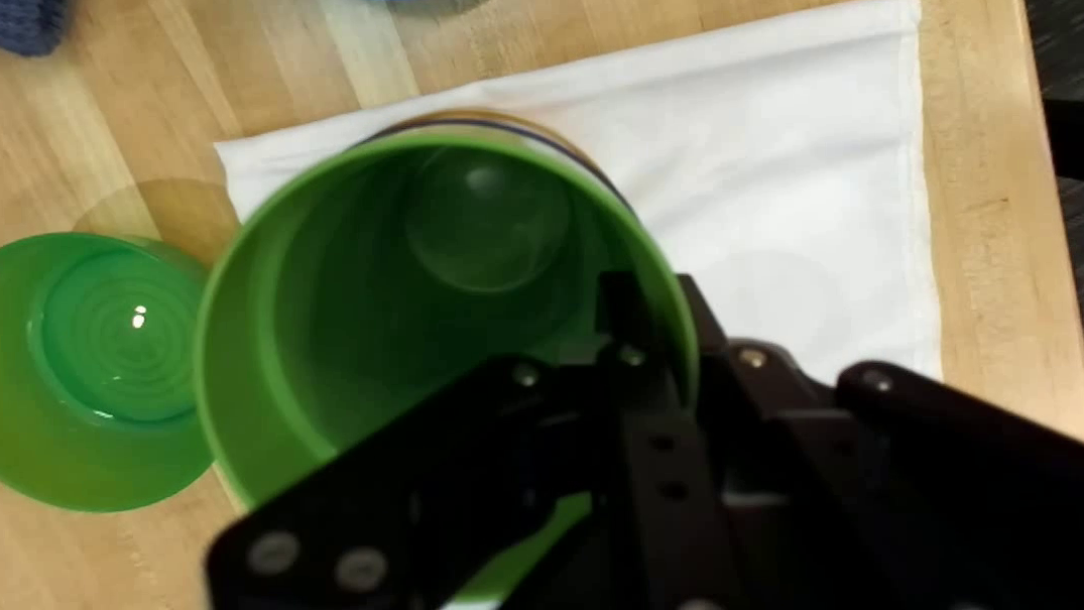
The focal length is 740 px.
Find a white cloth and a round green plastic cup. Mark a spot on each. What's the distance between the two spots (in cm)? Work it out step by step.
White cloth: at (745, 124), depth: about 32.9 cm
Round green plastic cup: at (64, 329), depth: about 33.9 cm
Difference in the image plane: about 32.3 cm
Depth difference = 33.9 - 32.9 = 1.0 cm
Straight-line distance = sqrt(difference in the image plane^2 + depth difference^2) = sqrt(32.3^2 + 1.0^2) = 32.3 cm
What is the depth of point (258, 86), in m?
0.326
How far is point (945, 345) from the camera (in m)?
0.361
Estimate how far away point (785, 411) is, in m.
0.104
